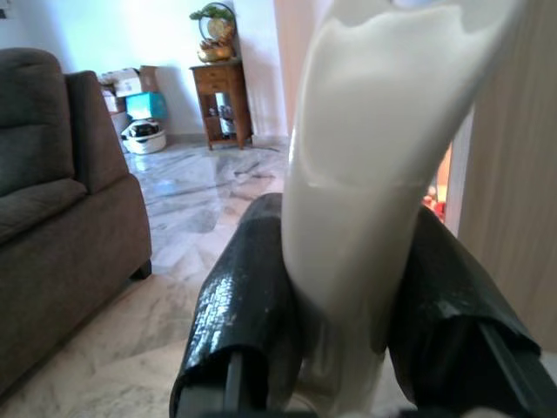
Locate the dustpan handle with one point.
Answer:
(371, 165)

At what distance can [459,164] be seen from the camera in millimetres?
938

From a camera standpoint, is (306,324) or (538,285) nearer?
(306,324)

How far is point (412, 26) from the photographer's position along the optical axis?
7.6cm

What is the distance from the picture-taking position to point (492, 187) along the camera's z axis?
0.821m

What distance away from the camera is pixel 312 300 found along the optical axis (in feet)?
0.211

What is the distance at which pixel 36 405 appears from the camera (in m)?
1.032

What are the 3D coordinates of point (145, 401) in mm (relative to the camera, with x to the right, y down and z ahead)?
(-374, 548, 986)

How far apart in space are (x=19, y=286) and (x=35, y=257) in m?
0.081

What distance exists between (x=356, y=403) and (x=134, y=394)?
115.0 cm

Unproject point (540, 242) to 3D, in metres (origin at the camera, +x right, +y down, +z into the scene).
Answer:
(0.618, 0.087, 0.839)

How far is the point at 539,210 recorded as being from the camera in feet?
2.659

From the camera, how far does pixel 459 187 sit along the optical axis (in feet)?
2.977

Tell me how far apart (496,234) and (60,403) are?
1277 mm

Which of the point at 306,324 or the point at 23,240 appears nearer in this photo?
the point at 306,324

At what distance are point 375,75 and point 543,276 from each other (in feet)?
3.384

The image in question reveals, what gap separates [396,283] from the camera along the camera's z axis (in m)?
0.067
